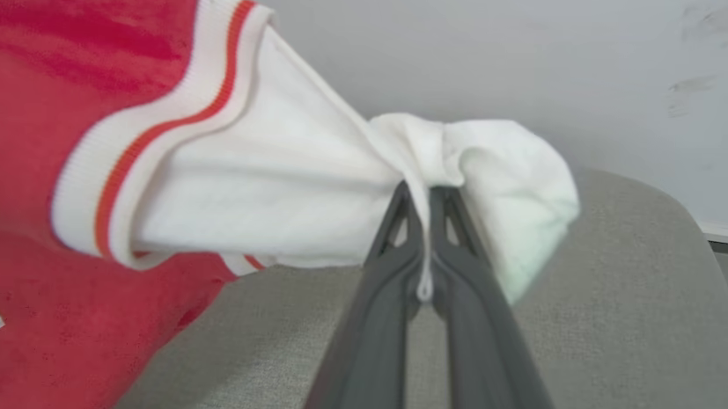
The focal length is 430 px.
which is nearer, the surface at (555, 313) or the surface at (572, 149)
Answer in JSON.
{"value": "surface at (555, 313)"}
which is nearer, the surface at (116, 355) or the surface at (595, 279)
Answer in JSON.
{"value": "surface at (116, 355)"}
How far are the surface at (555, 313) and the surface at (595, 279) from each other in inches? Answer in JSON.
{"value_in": 2.1}
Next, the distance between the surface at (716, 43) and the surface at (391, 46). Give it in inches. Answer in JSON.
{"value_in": 14.3}
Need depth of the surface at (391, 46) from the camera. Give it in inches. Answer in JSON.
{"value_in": 19.4}
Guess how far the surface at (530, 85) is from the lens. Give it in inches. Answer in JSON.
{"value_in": 19.7}
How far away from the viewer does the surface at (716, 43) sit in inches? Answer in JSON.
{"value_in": 15.9}
